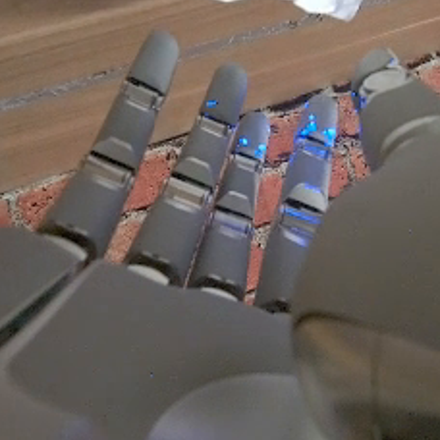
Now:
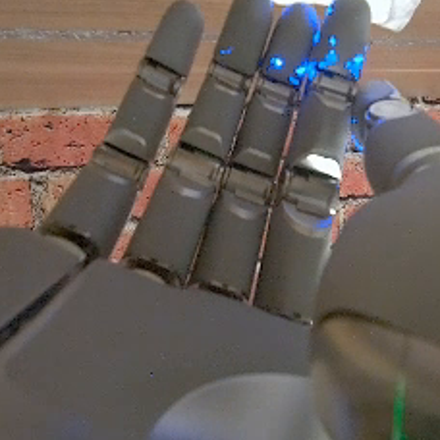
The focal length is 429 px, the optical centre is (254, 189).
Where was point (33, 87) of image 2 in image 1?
[40, 156]
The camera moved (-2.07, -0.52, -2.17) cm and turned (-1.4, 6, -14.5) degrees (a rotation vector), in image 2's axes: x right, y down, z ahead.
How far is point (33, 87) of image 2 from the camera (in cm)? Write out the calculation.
Same point in image 1: (40, 156)
Lens distortion: small, but non-square pixels can throw off triangulation
Estimated depth ≈ 40.6 cm
